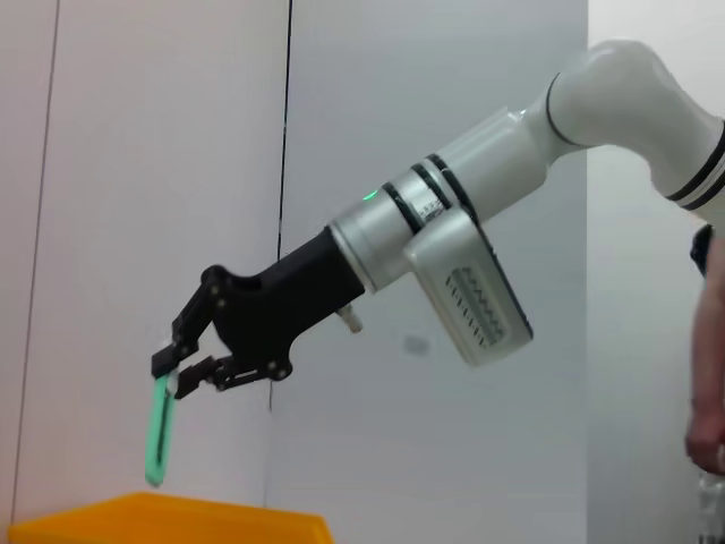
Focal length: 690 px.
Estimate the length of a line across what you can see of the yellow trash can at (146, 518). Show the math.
Real size ≈ 21.1 cm
Endpoints: (40, 518), (322, 518)
Size in the image = 322 − 40 = 282 px
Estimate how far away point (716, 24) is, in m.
2.673
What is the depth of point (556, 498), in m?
0.798
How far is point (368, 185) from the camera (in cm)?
91.7
